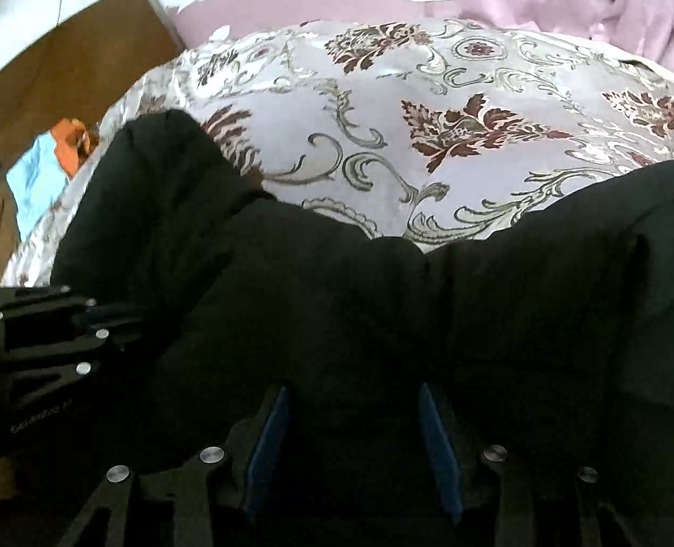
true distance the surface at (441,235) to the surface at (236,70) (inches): 25.8
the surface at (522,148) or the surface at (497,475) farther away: surface at (522,148)
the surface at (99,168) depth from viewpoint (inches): 8.6
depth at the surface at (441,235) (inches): 7.8
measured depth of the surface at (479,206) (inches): 7.5
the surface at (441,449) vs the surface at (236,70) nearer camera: surface at (441,449)
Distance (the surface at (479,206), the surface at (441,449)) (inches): 6.2
